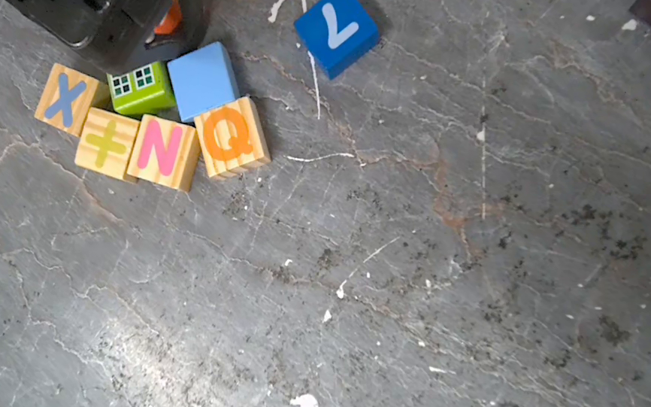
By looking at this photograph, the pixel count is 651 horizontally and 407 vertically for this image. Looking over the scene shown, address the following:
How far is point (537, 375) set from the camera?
22.4cm

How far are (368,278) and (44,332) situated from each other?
0.172 meters

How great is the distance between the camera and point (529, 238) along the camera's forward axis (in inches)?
9.08

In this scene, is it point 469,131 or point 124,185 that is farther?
point 124,185

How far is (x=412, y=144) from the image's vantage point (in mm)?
242

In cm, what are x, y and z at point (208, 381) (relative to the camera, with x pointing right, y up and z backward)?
(-5.8, -8.1, -24.4)

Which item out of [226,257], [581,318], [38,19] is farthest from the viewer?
[226,257]

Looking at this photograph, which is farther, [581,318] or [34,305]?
[34,305]

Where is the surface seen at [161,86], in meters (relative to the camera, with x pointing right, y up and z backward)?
(-0.081, 0.054, -0.244)

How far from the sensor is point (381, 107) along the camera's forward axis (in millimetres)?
246

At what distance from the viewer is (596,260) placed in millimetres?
226

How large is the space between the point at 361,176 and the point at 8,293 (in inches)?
7.80

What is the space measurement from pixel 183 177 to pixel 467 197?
135 millimetres

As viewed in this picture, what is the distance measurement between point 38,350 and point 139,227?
0.081 meters

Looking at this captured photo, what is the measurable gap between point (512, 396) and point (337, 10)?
0.591ft

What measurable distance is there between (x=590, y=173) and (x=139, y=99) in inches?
8.34

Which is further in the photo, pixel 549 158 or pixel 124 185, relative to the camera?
pixel 124 185

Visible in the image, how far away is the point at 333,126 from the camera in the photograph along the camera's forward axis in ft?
0.816

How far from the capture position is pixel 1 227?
26.9 centimetres

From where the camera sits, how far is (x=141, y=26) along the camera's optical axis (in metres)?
0.181

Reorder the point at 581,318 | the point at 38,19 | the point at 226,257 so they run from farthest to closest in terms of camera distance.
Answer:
1. the point at 226,257
2. the point at 581,318
3. the point at 38,19

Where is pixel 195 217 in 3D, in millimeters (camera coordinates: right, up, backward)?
(-67, -7, -253)

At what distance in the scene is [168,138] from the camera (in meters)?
0.244
